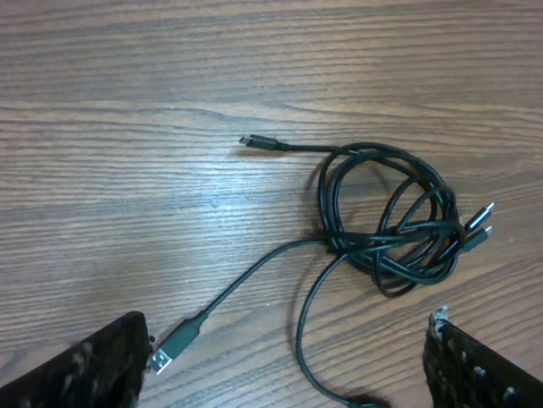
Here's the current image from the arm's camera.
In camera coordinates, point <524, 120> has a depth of 38.2 cm.
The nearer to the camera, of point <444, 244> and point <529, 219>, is point <444, 244>.
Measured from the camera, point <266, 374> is 27.9 cm away.
